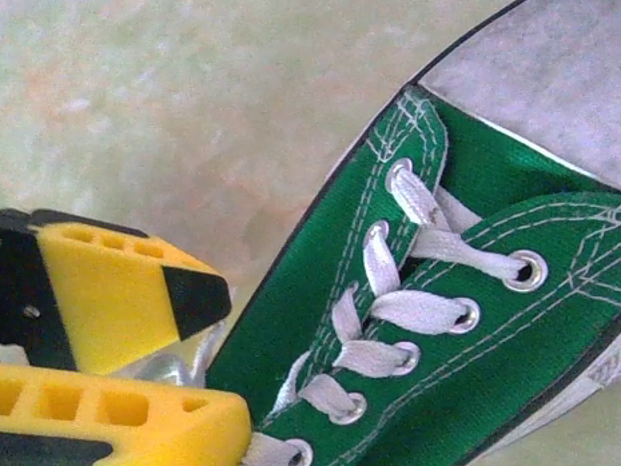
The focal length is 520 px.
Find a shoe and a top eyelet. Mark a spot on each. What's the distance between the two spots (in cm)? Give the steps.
Shoe: pixel (485, 263), depth ≈ 11.2 cm
Top eyelet: pixel (533, 275), depth ≈ 11.1 cm
Gap across the image ≈ 1.0 cm
Depth gap = 11.2 - 11.1 = 0.1 cm
Total distance = sqrt(gap across the image^2 + depth gap^2) = sqrt(1.0^2 + 0.1^2) = 1.0 cm
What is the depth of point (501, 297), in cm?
11.4
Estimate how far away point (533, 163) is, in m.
0.11
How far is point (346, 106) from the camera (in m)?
0.19
